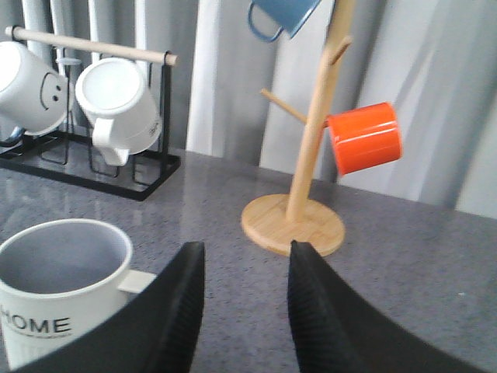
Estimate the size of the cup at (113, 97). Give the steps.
True size: about 11.7 cm
Opposite edges: (100, 60), (134, 153)
Apparent size = sqrt((134 - 100)^2 + (153 - 60)^2) = 99 px
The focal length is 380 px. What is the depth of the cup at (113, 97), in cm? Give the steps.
Depth = focal length * true size / apparent size = 380 * 11.7 / 99 = 44.9 cm
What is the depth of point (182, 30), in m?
0.63
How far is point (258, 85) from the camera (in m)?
0.63
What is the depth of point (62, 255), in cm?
29.2
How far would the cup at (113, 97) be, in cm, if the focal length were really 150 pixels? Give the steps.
Depth = focal length * true size / apparent size = 150 * 11.7 / 99 = 17.7 cm
